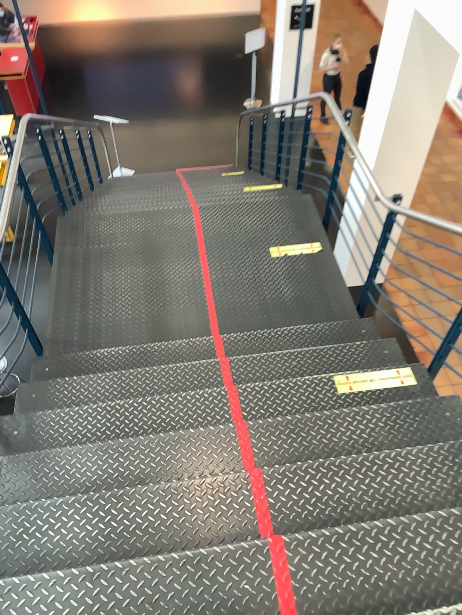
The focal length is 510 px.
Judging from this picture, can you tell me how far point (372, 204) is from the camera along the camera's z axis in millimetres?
3270

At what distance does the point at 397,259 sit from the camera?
3043 mm

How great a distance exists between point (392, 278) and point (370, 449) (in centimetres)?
133

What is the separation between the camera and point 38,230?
360cm

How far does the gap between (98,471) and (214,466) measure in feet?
1.57

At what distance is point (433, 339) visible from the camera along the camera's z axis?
2660 millimetres

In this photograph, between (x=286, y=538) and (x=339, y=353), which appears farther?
(x=339, y=353)

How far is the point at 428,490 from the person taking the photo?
1.83 metres

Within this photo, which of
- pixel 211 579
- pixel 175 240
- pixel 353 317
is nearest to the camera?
pixel 211 579

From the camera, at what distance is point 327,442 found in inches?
84.6

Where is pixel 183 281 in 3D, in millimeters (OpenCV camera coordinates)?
(-347, -148, 3748)

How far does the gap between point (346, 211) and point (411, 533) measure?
2.58 meters

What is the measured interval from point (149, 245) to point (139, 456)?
7.10 feet

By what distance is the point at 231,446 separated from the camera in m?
2.17

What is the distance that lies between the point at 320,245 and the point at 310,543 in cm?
270

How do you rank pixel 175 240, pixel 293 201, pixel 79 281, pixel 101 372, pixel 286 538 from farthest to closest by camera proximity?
pixel 293 201 > pixel 175 240 > pixel 79 281 > pixel 101 372 > pixel 286 538

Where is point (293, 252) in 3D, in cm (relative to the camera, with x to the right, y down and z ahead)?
(48, -37, 387)

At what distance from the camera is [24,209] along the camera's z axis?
343 centimetres

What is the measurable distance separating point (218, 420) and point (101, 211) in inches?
108

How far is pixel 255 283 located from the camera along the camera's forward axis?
148 inches

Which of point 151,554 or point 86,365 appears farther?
point 86,365

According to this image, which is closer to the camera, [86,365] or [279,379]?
[279,379]

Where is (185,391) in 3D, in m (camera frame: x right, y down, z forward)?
(-0.23, 0.47, 2.64)
